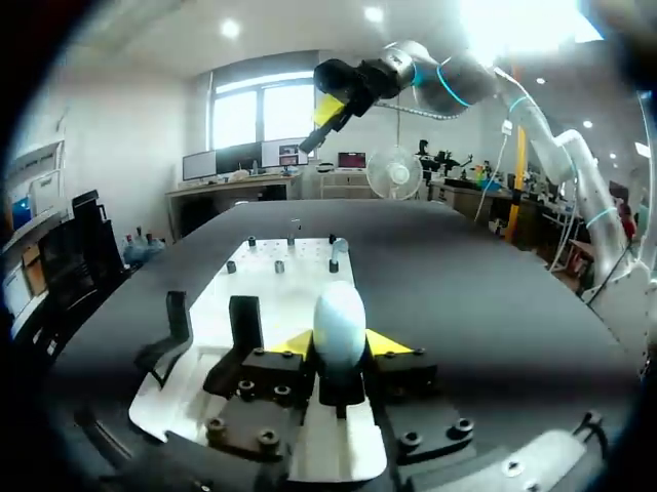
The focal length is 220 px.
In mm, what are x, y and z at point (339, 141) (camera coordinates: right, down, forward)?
(14, -1358, 2457)

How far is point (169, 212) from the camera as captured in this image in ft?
6.92

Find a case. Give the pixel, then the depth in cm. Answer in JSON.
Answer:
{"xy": [339, 317], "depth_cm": 7.6}

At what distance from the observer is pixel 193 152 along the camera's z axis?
2366 millimetres

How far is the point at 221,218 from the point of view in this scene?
1.595ft

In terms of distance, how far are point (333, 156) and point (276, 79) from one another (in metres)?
1.43

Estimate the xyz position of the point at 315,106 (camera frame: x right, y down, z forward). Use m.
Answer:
(-0.294, -1.897, 2.362)

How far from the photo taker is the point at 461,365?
118 mm

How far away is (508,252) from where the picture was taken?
0.30 m

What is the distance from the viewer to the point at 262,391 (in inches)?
2.50

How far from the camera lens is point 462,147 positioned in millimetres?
2357

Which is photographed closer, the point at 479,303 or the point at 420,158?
the point at 479,303

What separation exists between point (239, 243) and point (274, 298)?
184mm

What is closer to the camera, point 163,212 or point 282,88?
point 163,212

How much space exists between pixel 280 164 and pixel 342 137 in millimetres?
838

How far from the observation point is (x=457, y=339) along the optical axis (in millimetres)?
141

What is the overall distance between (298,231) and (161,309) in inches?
10.33

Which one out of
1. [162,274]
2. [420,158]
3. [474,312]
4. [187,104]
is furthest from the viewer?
[187,104]
